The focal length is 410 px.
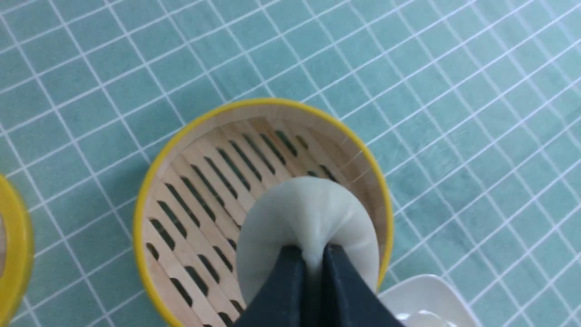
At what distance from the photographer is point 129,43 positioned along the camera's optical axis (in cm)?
43.8

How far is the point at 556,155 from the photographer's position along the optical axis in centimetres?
49.9

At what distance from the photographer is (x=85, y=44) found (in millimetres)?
429

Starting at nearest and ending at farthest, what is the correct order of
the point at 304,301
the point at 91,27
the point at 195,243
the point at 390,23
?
1. the point at 304,301
2. the point at 195,243
3. the point at 91,27
4. the point at 390,23

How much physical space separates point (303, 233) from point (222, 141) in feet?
0.959

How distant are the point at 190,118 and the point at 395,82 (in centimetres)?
24.0

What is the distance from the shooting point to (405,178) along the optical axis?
45.3 cm

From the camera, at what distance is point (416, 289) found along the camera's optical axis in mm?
398

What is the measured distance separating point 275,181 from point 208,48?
0.174 meters

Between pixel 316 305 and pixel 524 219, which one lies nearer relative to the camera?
pixel 316 305

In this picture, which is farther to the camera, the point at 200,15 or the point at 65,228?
the point at 200,15

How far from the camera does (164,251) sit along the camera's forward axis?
355mm

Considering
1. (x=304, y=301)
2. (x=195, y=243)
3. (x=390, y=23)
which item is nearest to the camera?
(x=304, y=301)

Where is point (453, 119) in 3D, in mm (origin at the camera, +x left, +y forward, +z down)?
(-189, 486, -58)

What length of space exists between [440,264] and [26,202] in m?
0.407

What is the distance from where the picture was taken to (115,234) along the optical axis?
14.96 inches

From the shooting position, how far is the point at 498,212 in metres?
0.463

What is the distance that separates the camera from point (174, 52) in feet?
1.459

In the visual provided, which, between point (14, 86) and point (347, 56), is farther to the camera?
point (347, 56)

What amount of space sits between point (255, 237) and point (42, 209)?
33.5cm

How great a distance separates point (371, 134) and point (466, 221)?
0.142m

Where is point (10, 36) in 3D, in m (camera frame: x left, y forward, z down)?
(0.288, 0.417, -0.134)

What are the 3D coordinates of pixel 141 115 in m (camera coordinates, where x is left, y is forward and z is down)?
(0.155, 0.418, -0.054)
